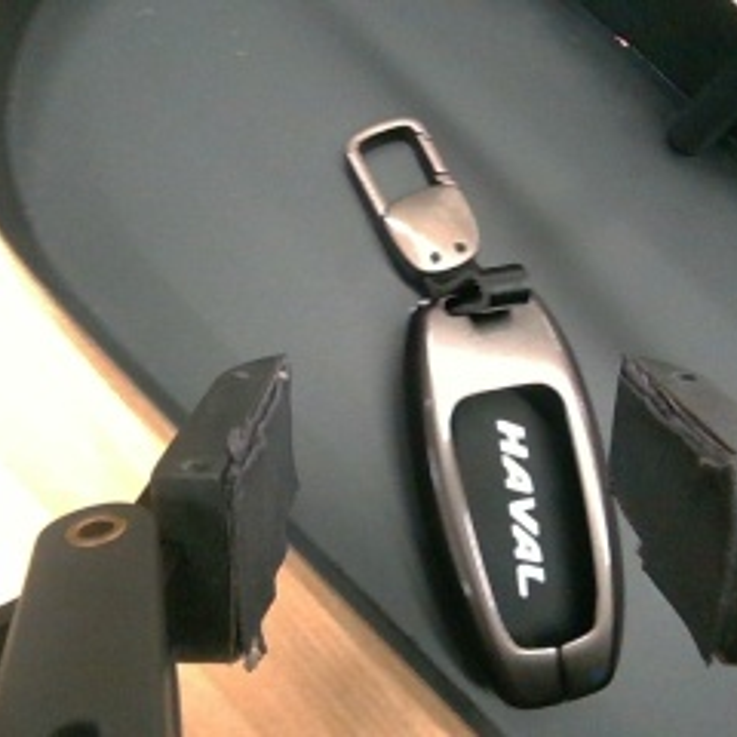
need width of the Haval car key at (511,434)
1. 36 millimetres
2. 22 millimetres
1. 36 millimetres
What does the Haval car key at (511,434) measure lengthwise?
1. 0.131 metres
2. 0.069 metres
1. 0.131 metres
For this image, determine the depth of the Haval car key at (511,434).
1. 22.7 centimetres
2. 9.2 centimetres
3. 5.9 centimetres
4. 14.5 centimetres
4. 14.5 centimetres
